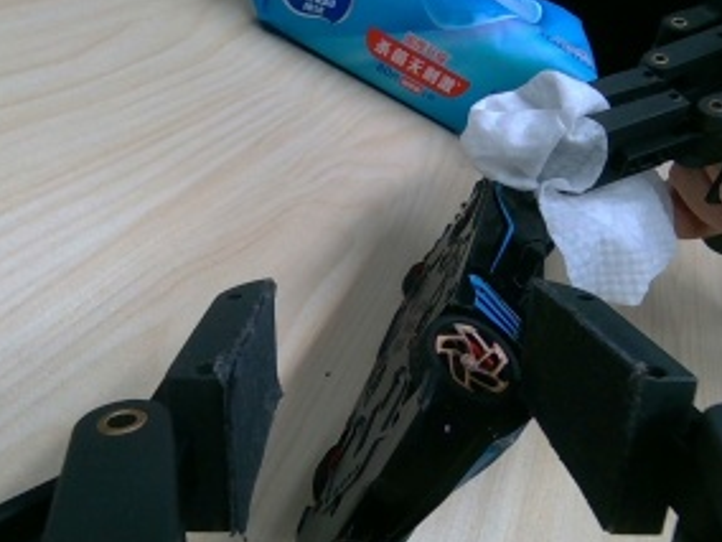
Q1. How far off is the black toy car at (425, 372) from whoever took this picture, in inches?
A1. 3.6 in or so.

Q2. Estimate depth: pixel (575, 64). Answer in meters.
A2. That's 0.282 m.

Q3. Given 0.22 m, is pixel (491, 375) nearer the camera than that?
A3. Yep.

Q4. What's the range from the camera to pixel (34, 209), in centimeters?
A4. It's roughly 16.7 cm from the lens.

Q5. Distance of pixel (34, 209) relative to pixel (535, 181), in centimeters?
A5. About 14.9 cm apart.

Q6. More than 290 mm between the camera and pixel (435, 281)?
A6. Nope.

